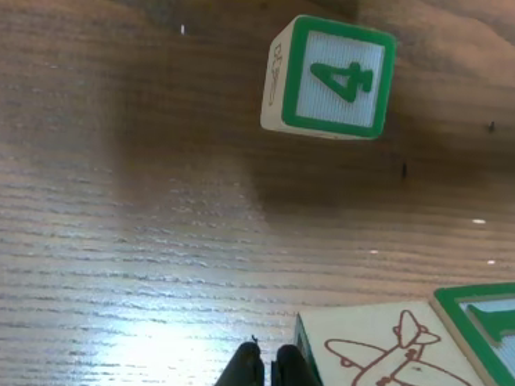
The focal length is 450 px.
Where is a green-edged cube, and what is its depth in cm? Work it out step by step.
Pixel: (330, 60)
Endpoints: (320, 135), (336, 23)
Span in the image = sqrt((336 - 320)^2 + (135 - 23)^2) = 113 px
Actual span: about 3.0 cm
Depth = focal length * actual span / span in the image = 450 * 3.0 / 113 = 11.9 cm
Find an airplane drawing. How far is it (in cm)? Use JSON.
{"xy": [395, 372], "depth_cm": 8.5}
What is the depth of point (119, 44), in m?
0.14
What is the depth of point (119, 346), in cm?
15.0
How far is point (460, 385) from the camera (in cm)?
8.3
